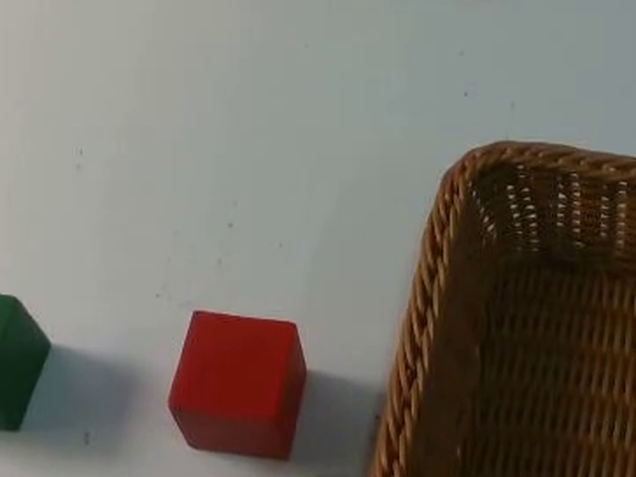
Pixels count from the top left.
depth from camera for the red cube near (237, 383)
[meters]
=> 0.479 m
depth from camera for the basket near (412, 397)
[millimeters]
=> 453 mm
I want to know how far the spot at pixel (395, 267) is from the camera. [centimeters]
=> 56.4 cm
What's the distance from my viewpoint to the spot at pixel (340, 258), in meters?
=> 0.571 m
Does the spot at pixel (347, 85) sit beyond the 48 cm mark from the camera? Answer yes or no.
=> Yes
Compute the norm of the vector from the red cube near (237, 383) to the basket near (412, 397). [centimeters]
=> 8.1 cm
